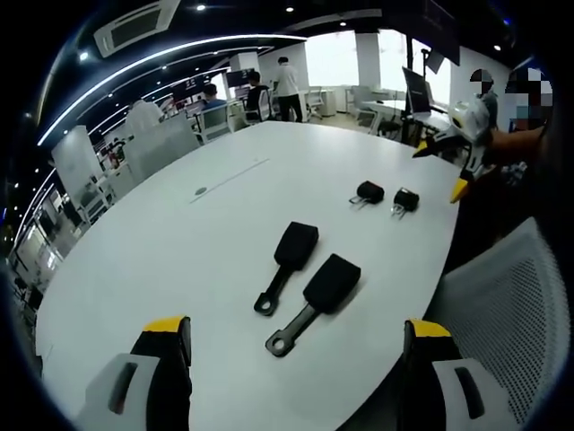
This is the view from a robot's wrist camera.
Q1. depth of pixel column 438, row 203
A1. The camera is 14 inches from pixel column 438, row 203.

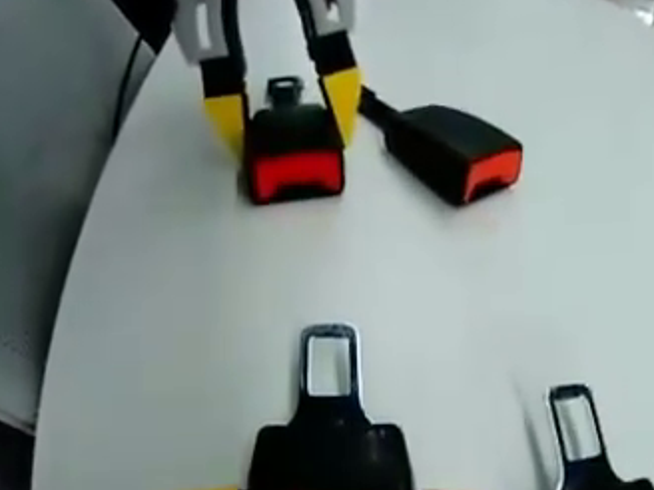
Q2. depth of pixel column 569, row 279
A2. The camera is 7 inches from pixel column 569, row 279.

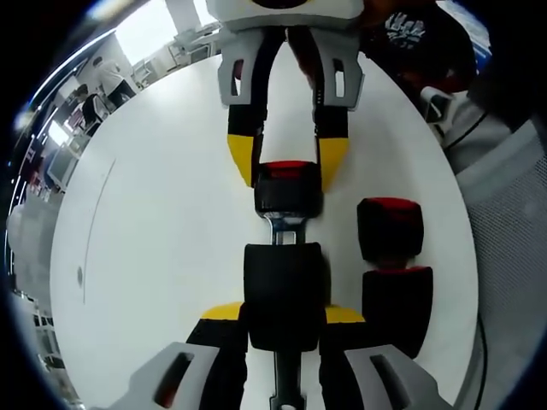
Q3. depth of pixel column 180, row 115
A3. The camera is 9 inches from pixel column 180, row 115.

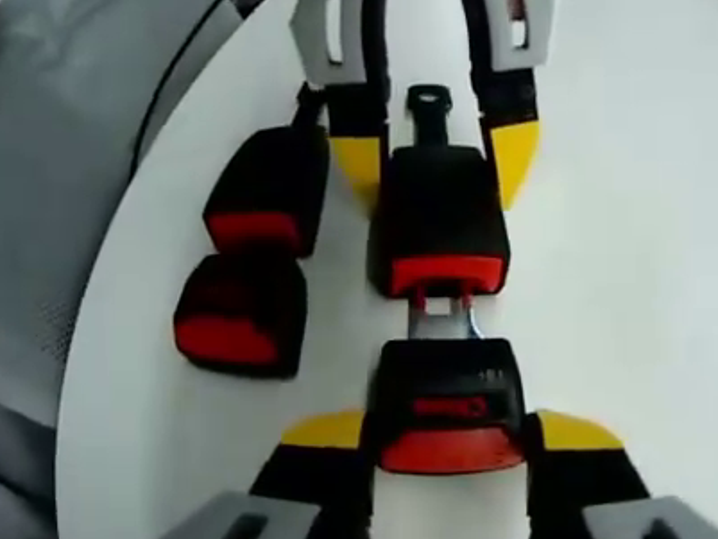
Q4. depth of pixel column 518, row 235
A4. The camera is 7 inches from pixel column 518, row 235.

